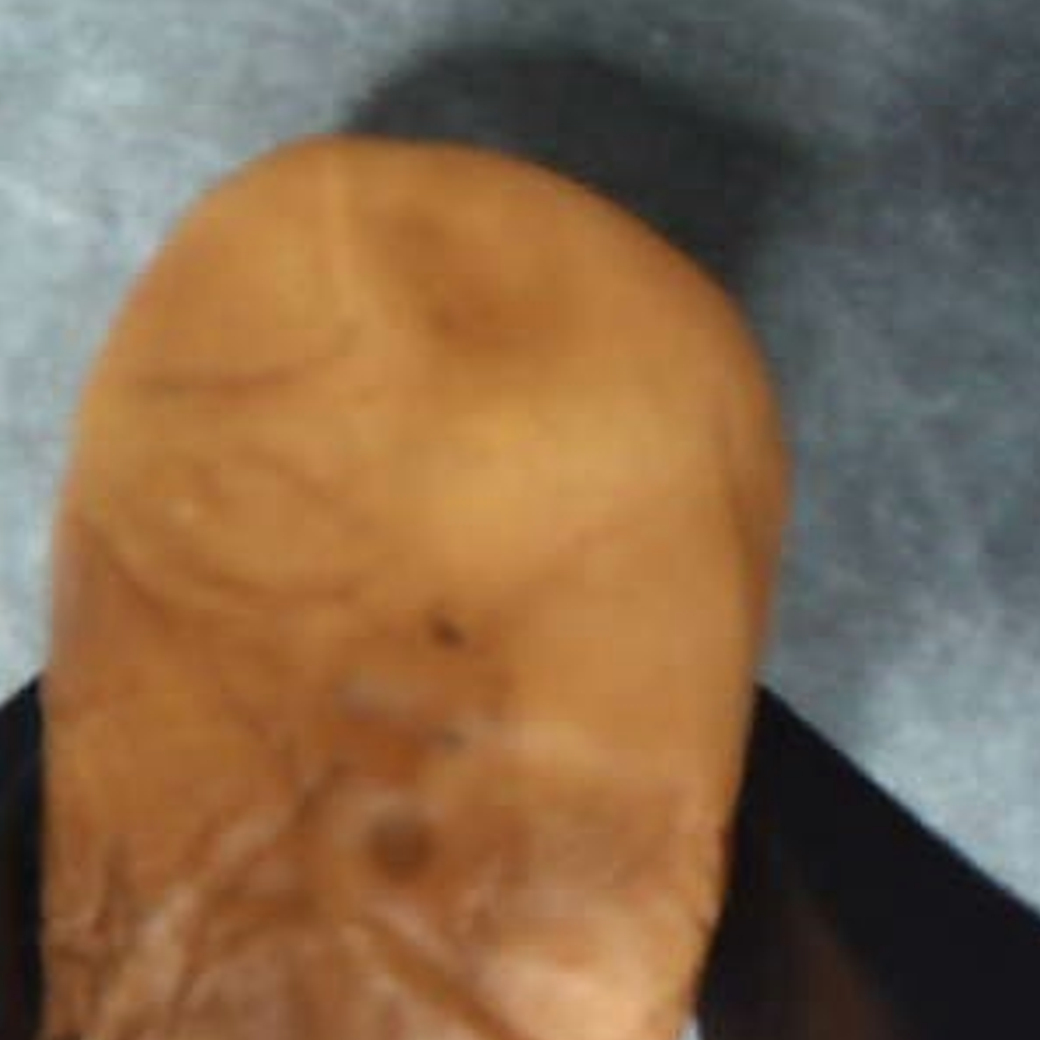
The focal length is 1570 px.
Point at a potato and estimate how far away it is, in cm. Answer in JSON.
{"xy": [404, 611], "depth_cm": 8.9}
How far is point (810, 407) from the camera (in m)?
0.128
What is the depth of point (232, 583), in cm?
9.1
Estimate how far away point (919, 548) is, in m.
0.129
